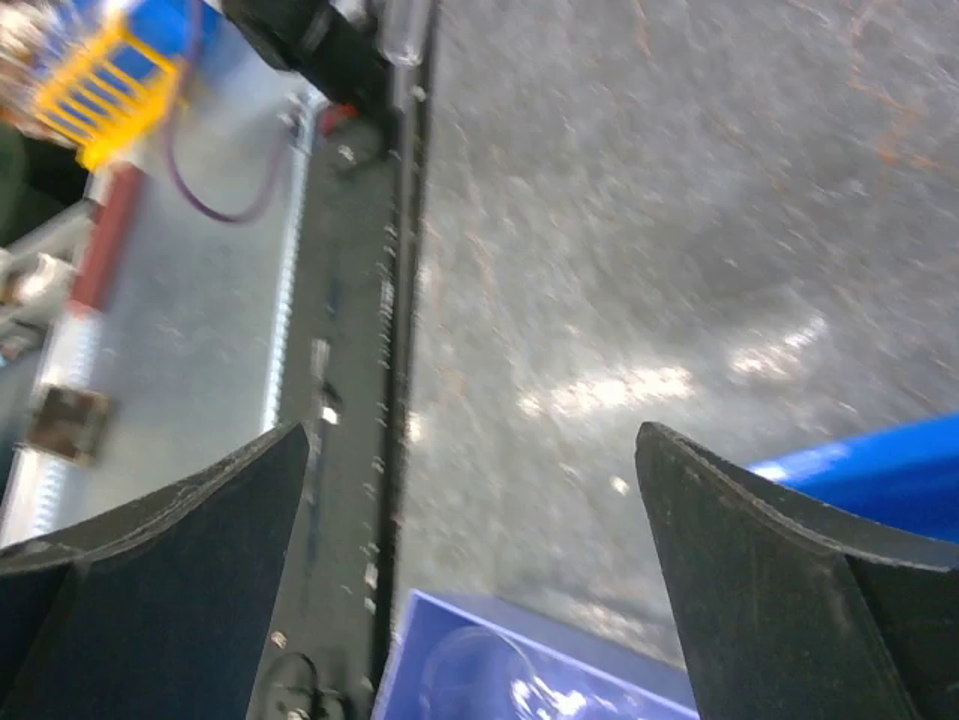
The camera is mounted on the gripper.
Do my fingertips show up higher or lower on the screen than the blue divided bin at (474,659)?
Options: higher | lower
higher
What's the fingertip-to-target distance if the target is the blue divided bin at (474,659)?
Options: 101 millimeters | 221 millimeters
221 millimeters
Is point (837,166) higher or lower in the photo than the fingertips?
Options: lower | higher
higher
